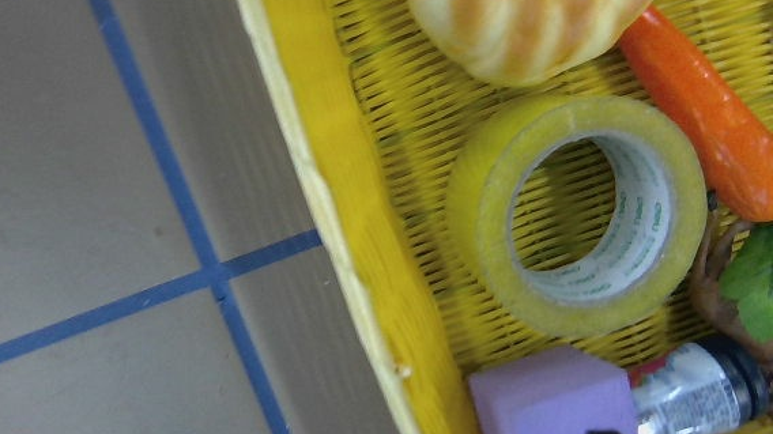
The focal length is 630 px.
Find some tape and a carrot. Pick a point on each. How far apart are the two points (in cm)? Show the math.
Tape: at (596, 294), depth ≈ 30.3 cm
Carrot: at (683, 83), depth ≈ 30.4 cm
Gap across the image ≈ 11.0 cm
Depth gap = 30.4 - 30.3 = 0.1 cm
Total distance = √(gap across the image² + depth gap²) = √(11.0² + 0.1²) = 11.0 cm
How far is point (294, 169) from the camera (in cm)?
33.0
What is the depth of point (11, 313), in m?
0.34
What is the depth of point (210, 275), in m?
0.34
